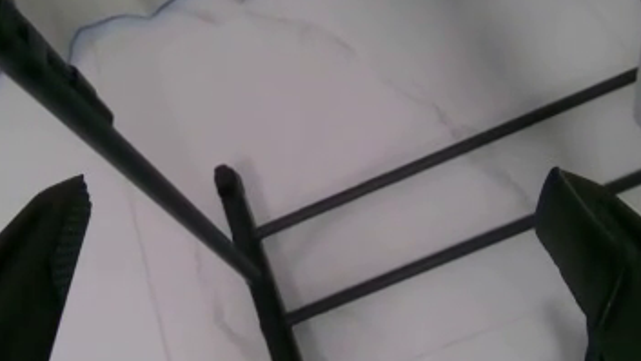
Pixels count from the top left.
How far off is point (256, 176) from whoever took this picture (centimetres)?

93.3 cm

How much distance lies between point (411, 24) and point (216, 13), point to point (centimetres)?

36.0 cm

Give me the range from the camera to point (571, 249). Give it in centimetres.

17.8 cm

